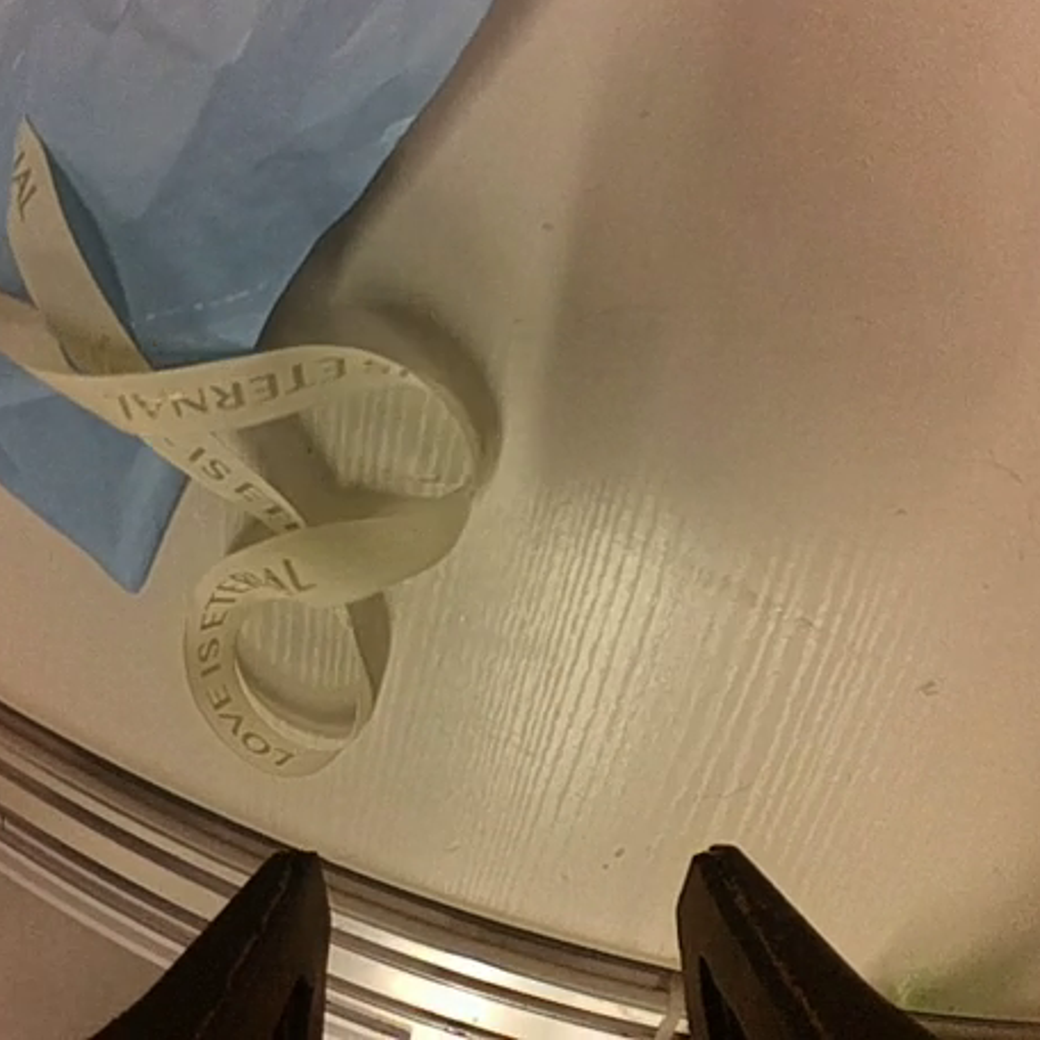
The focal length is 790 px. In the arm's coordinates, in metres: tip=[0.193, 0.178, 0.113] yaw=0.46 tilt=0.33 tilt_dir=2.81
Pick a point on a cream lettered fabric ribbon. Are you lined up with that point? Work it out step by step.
Cream lettered fabric ribbon: at (338, 559)
Spot straight below the gripper: (614, 587)
Gap right in the picture ≈ -0.071 m
Gap up in the picture ≈ 0.007 m
Picture right, in the arm's axes = (cos(yaw), sin(yaw)) = (cos(0.46), sin(0.46)) = (0.896, 0.444)
Picture up, in the arm's axes = (-sin(yaw), cos(yaw)) = (-0.444, 0.896)
Move = gap right * picture right + gap up * picture up = -0.071 * (0.896, 0.444) + 0.007 * (-0.444, 0.896) = (-0.067, -0.025) m
Goal = tip + move = (0.193, 0.178) + (-0.067, -0.025) = (0.126, 0.153) m
Length of the move = sqrt((-0.067)^2 + (-0.025)^2) = 0.072 m
Lined up (within 0.02 m)? 0.072 >= 0.02, so no
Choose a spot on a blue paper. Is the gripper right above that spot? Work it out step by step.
Blue paper: at (215, 92)
Spot straight below the gripper: (614, 587)
Gap right in the picture ≈ -0.090 m
Gap up in the picture ≈ 0.127 m
Picture right, in the arm's axes = (cos(yaw), sin(yaw)) = (cos(0.46), sin(0.46)) = (0.896, 0.444)
Picture up, in the arm's axes = (-sin(yaw), cos(yaw)) = (-0.444, 0.896)
Move = gap right * picture right + gap up * picture up = -0.090 * (0.896, 0.444) + 0.127 * (-0.444, 0.896) = (-0.137, 0.074) m
Goal = tip + move = (0.193, 0.178) + (-0.137, 0.074) = (0.056, 0.252) m
Length of the move = sqrt((-0.137)^2 + 0.074^2) = 0.156 m
Lined up (within 0.02 m)? 0.156 >= 0.02, so no
